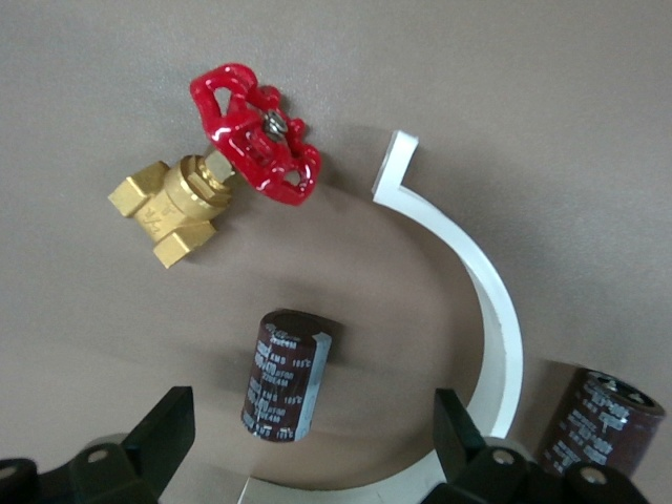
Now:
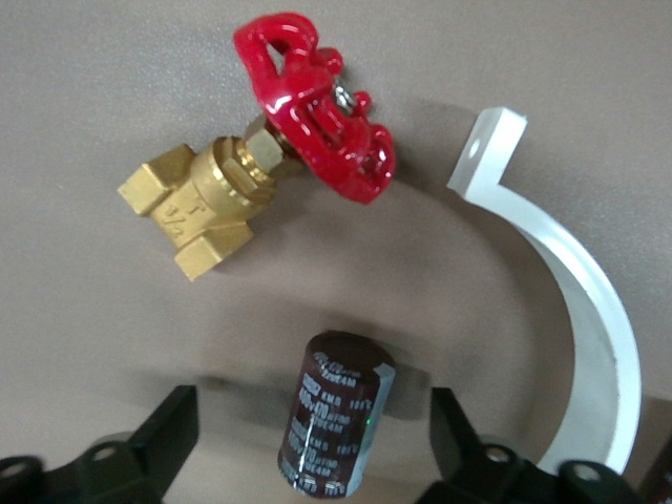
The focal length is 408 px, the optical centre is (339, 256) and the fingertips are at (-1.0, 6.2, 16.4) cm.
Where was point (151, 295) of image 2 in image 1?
[136, 282]
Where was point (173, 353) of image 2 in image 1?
[156, 330]
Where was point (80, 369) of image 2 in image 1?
[80, 345]
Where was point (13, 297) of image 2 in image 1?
[23, 286]
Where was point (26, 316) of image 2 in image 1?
[34, 302]
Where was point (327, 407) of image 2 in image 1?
[275, 366]
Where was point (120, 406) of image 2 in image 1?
[115, 375]
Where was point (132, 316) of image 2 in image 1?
[121, 300]
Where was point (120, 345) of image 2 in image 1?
[112, 325]
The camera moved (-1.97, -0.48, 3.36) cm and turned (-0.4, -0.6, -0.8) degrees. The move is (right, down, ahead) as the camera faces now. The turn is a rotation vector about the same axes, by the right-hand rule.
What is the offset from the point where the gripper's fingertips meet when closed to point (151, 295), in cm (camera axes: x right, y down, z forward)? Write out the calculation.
Same point in image 1: (136, 282)
Lens distortion: small
With the camera's turn undone = (136, 282) rotated by (0.4, 0.6, 0.8) degrees = (141, 276)
Parallax in y = 276 - 295 = -19 px
Pixels from centre = 276 - 256 = 20 px
Depth = (focal length * move down - pixels from centre * move ahead) / parallax = (408 * (-0.48) - 20 * 3.36) / (-19) = (-195.84 - 67.2) / (-19) = -263.04 / (-19) = 13.8 cm
Right of the camera = (x - centre x) * depth / focal length = (151 - 339) * 13.8 / 408 = -6.4 cm
Down from the camera = (y - centre y) * depth / focal length = (295 - 256) * 13.8 / 408 = 1.3 cm
From the fingertips = (right, down, depth) - fingertips = (-6.4, 1.3, 13.8) - (-1.0, 6.2, 16.4) = (-5.4, -4.9, -2.6) cm
If I closed now, would that point be between the fingertips? no
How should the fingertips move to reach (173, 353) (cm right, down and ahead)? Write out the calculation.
Same point in image 1: (156, 330)
Lens distortion: small
With the camera's turn undone = (156, 330) rotated by (0.4, 0.6, 0.8) degrees = (160, 324)
Parallax in y = 324 - 353 = -29 px
Pixels from centre = 324 - 256 = 68 px
Depth = (focal length * move down - pixels from centre * move ahead) / parallax = (408 * (-0.48) - 68 * 3.36) / (-29) = (-195.84 - 228.48) / (-29) = -424.32 / (-29) = 14.6 cm
Right of the camera = (x - centre x) * depth / focal length = (173 - 339) * 14.6 / 408 = -5.9 cm
Down from the camera = (y - centre y) * depth / focal length = (353 - 256) * 14.6 / 408 = 3.5 cm
From the fingertips = (right, down, depth) - fingertips = (-5.9, 3.5, 14.6) - (-1.0, 6.2, 16.4) = (-4.9, -2.7, -1.8) cm
If I closed now, would that point be between the fingertips? no
